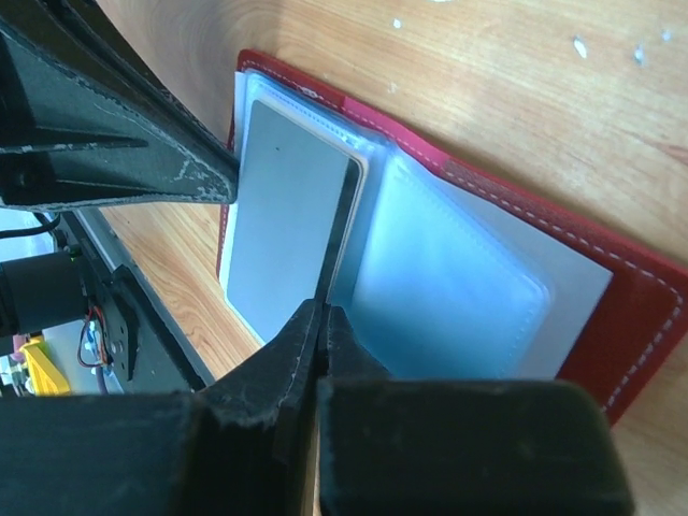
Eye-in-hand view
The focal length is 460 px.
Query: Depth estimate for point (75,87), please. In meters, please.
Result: 0.144 m, roughly.
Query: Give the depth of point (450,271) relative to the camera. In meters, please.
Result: I'd say 0.110 m.
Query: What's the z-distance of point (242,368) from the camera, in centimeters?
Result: Close to 9.1 cm.
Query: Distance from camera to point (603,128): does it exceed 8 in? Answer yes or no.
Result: no
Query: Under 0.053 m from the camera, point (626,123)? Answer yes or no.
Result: no
